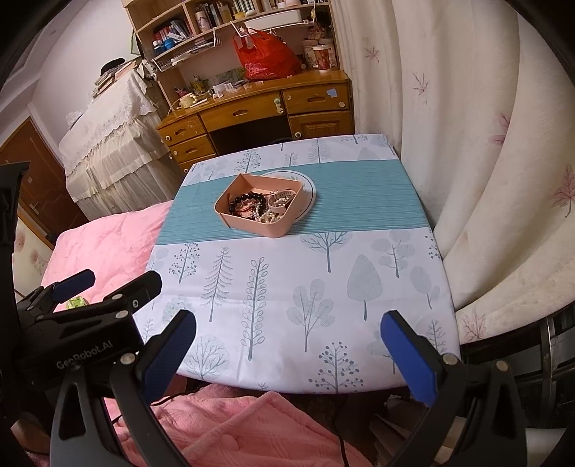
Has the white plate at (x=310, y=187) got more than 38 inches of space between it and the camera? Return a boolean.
False
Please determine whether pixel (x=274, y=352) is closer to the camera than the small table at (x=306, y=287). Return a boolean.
True
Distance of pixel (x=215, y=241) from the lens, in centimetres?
Roughly 47.6 centimetres.
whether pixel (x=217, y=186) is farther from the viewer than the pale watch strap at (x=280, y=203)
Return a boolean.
True
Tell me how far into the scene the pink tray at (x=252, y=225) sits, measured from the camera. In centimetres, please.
43.3 centimetres, roughly.
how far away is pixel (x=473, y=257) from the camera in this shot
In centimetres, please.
Roughly 22.9 centimetres.
